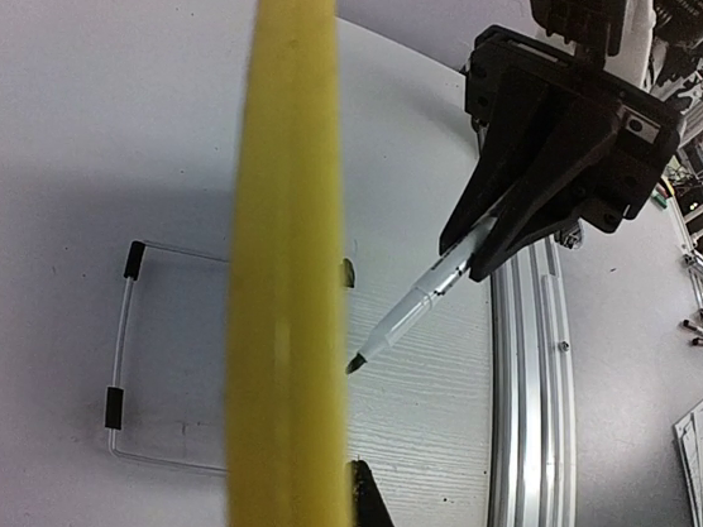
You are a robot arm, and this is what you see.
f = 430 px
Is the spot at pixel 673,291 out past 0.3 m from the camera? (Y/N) Y
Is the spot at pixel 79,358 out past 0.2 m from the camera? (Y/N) Y
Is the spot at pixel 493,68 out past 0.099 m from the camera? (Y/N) Y
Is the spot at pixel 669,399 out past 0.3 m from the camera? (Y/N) Y
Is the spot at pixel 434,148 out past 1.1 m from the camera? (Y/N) N
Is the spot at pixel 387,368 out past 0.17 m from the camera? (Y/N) Y
